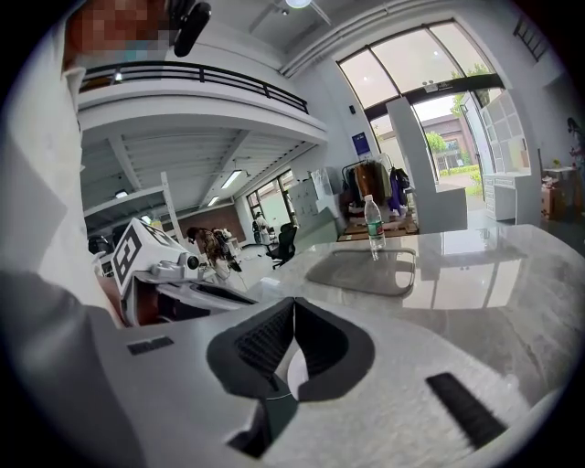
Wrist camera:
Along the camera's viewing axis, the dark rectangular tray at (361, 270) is 0.43 m out.
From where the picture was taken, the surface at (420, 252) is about 0.37 m away.
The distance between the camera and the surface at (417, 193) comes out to 1.21 m.
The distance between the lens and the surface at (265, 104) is 1.66 m.
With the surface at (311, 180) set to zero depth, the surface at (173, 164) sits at -1.15 m.
